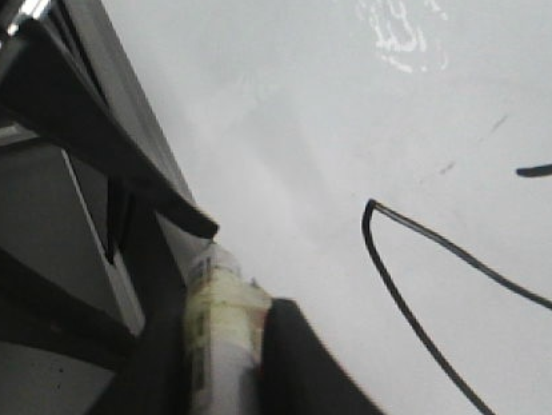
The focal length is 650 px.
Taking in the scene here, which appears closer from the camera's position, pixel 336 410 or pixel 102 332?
pixel 336 410

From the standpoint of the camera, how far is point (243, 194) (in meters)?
0.276

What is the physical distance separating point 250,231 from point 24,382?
3.083 ft

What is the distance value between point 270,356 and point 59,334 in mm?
89

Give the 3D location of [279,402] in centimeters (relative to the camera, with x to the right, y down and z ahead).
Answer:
(0.0, 2.6, 8.9)

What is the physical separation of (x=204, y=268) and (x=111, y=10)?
0.234 m

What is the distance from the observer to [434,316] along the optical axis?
0.229 m

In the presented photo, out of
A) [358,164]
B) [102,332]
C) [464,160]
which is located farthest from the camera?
[358,164]

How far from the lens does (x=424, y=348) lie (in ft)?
0.755

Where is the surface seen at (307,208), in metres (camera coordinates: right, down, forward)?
(0.012, 0.000, 0.260)

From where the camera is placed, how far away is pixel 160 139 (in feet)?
0.998

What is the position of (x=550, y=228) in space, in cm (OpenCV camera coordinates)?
(8.5, 0.6, 21.4)

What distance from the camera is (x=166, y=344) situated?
9.5 cm

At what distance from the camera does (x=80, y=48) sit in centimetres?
34.4

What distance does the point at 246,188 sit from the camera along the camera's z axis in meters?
0.276

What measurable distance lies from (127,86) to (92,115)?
164mm

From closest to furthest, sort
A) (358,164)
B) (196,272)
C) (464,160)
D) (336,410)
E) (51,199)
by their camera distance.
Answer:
(336,410) < (196,272) < (464,160) < (358,164) < (51,199)

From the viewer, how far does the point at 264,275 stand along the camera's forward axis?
26.7cm

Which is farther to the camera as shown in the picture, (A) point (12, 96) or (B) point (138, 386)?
(A) point (12, 96)

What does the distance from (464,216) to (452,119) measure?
0.035m

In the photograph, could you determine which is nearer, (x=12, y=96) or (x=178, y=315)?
(x=178, y=315)

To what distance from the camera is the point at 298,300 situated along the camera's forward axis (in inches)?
10.13

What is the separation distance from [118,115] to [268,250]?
11.1 cm
